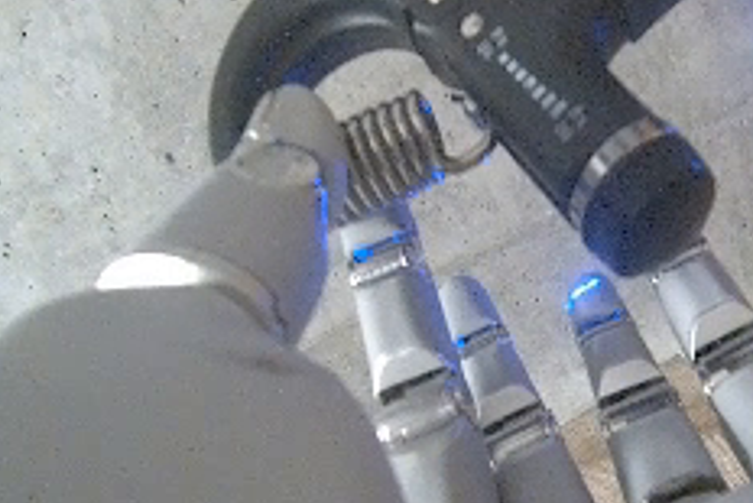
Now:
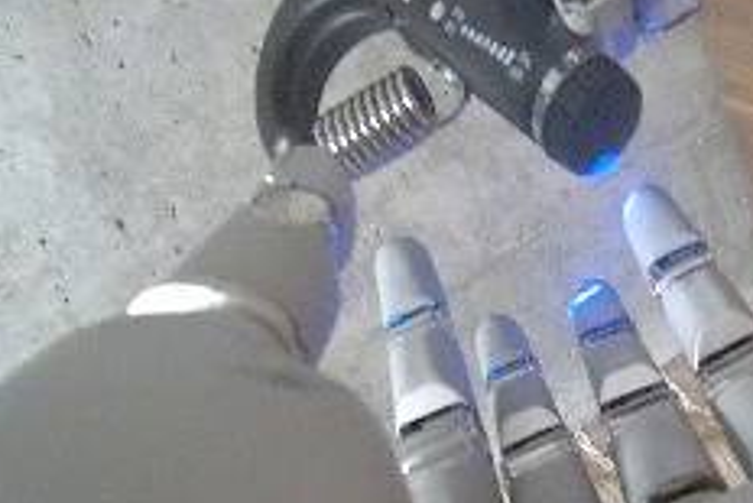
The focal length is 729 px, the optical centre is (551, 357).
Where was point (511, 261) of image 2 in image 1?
[549, 228]
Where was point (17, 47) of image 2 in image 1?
out of view
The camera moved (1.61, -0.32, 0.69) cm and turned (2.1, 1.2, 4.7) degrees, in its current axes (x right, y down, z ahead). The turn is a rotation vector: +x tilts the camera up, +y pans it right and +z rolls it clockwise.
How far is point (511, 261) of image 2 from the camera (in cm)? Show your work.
Match in image 1: (549, 228)
Lens distortion: small, but non-square pixels can throw off triangulation
Depth ≈ 80.6 cm
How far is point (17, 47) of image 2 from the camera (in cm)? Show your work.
Match in image 1: out of view, so can't triangulate
Depth ≈ 63.0 cm
